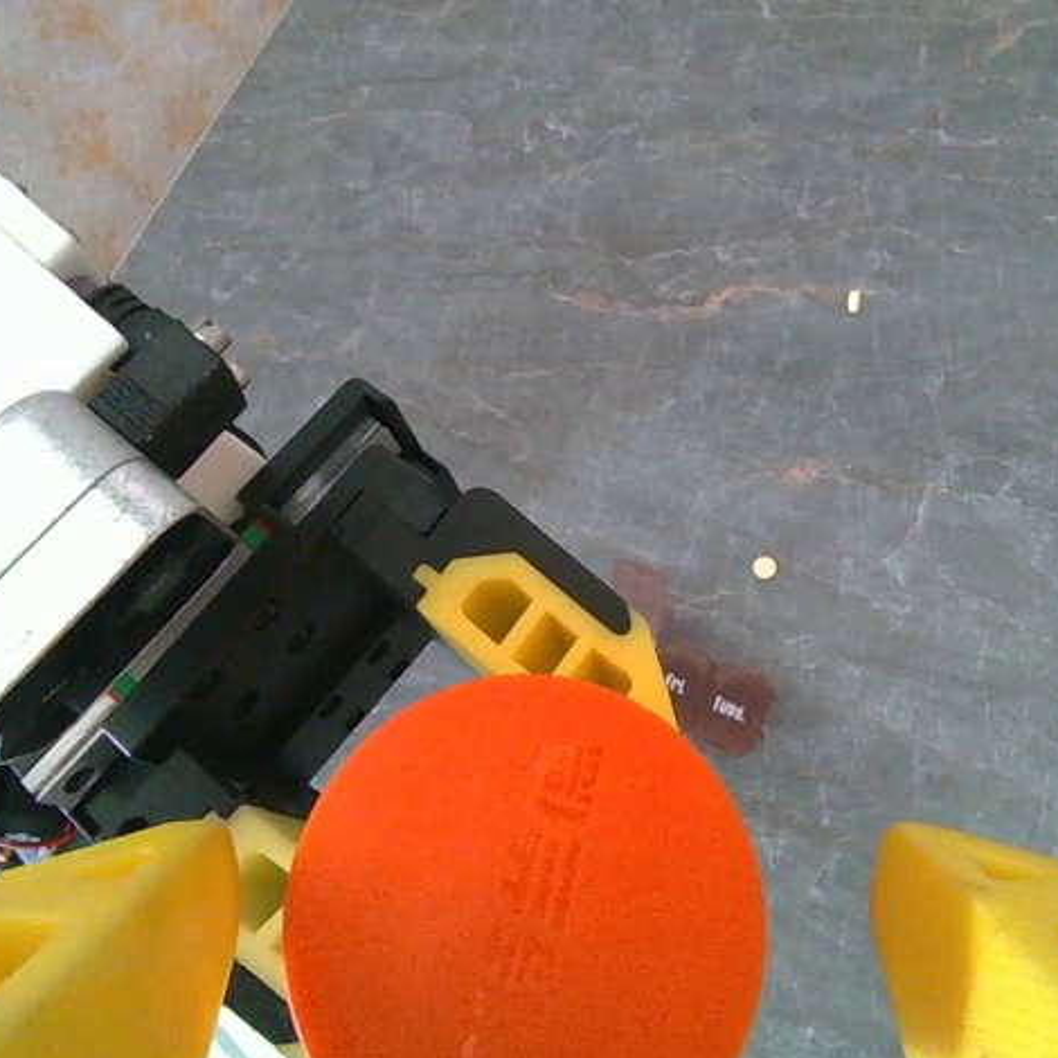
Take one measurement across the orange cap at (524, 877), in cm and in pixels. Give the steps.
Physical size ≈ 4.6 cm
Edge pixels: (291, 877), (759, 877)
Apparent size = 759 - 291 = 468 px
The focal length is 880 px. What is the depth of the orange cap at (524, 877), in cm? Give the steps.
Depth = focal length × physical size / apparent size = 880 × 4.6 / 468 = 8.6 cm
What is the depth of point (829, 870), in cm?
40.0
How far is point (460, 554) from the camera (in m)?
0.160
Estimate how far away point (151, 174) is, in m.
0.743
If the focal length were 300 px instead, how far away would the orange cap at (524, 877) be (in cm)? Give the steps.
Depth = focal length × physical size / apparent size = 300 × 4.6 / 468 = 2.9 cm
